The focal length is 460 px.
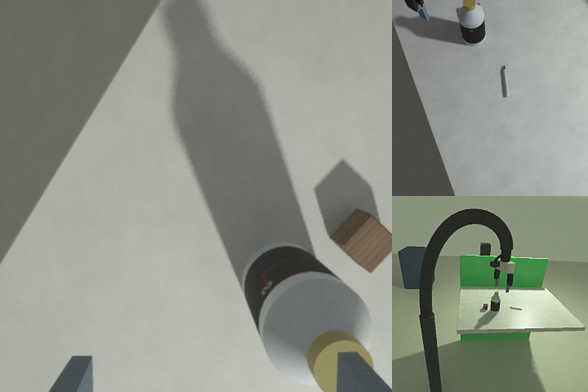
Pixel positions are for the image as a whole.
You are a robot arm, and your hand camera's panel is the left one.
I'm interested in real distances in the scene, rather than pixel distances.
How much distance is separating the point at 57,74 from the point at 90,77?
0.078 meters

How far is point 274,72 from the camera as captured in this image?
35.8 centimetres

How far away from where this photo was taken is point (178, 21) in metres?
0.352

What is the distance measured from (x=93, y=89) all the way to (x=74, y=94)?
4.5 centimetres

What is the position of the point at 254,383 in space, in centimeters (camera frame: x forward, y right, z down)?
(38.4, 5.0, 15.6)

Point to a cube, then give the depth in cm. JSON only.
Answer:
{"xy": [364, 239], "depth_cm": 34.0}

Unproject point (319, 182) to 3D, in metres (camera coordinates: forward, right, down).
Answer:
(0.368, 0.099, -0.011)

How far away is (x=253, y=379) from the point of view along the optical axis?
1.260 ft

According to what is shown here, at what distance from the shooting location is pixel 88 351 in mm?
379

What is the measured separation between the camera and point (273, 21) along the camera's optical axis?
1.160ft

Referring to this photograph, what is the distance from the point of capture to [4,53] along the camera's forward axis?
1084 mm

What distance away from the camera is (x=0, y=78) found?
1.090m

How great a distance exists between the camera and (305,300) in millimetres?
259

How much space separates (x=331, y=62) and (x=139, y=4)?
833mm

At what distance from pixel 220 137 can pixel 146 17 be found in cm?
82.1

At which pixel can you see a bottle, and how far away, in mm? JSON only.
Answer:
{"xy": [304, 314], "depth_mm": 253}
